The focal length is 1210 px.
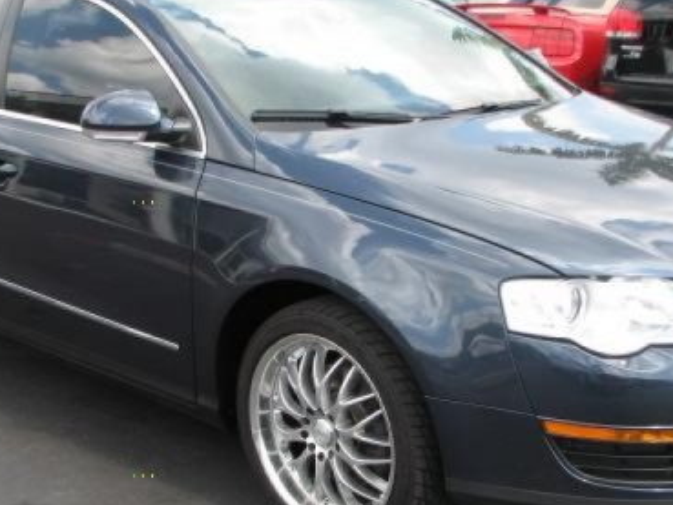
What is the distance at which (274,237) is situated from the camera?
11.1 feet

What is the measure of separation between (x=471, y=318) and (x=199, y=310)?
3.10 feet

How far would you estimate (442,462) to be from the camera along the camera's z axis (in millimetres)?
3101

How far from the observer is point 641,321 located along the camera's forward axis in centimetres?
292

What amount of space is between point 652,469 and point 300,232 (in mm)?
1112

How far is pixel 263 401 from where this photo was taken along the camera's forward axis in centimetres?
353

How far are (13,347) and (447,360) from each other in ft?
9.48

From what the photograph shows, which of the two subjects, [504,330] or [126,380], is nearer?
[504,330]

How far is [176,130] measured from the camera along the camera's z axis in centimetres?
368

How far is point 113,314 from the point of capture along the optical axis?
3.88 metres

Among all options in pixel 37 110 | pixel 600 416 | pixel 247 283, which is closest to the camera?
pixel 600 416

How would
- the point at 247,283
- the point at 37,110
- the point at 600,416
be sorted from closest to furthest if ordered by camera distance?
the point at 600,416
the point at 247,283
the point at 37,110

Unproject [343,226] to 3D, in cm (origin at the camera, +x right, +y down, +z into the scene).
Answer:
(2, -7, 325)

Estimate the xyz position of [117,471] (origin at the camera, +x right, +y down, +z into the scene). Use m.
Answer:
(-0.73, 0.73, 4.03)

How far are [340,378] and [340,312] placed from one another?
0.71 feet

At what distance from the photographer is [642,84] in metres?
8.89

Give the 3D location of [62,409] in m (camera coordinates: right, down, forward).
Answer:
(-1.04, 0.59, 4.61)

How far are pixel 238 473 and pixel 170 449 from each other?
0.33 metres

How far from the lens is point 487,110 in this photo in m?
4.12

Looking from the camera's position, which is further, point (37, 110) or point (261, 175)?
point (37, 110)

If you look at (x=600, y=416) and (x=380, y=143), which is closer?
(x=600, y=416)

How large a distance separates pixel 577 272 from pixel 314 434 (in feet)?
3.06

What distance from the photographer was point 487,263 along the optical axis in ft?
9.85
